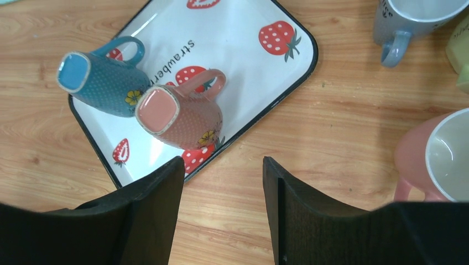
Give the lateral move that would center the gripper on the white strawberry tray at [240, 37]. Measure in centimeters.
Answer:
1.7 cm right or so.
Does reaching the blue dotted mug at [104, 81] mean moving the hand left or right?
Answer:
From what I can see, left.
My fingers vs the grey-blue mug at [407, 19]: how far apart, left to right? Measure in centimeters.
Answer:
Roughly 16.3 cm right.
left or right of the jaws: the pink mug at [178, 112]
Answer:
Left, that's it.
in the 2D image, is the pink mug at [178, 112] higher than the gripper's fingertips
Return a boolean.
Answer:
True.
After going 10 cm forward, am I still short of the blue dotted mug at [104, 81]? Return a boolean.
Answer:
True
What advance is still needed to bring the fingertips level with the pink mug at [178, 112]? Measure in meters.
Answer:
It's 0.092 m.
